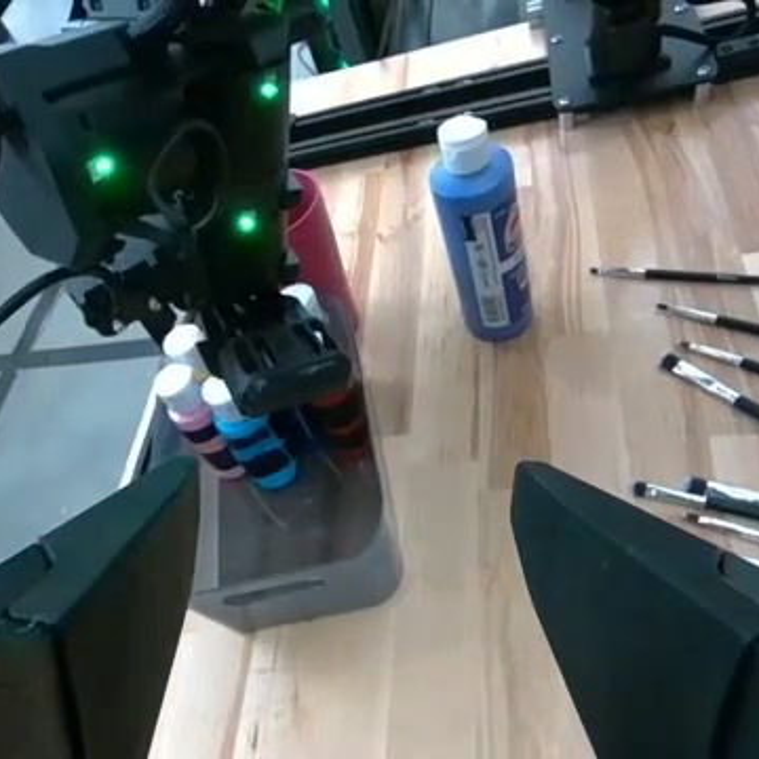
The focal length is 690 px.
Query: If the blue bottle at column 475, row 169 tows the red cup at column 310, row 239 behind it, which way is the pair heading in the image, right or left?
Result: right
Query: Suppose the robot spins its wrist half a turn around the camera's viewing axis. Would the blue bottle at column 475, row 169 then appear right or left of the red cup at column 310, row 239?
Result: left
